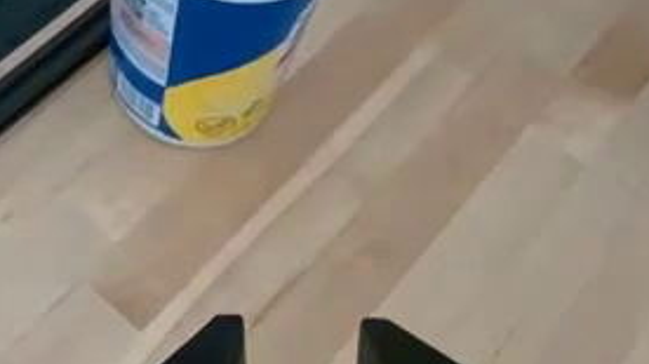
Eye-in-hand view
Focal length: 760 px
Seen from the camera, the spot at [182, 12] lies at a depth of 35 centimeters.
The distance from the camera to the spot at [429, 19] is 57 centimeters.
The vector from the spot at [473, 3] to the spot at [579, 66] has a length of 9 centimeters.
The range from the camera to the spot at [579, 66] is 59 centimeters.
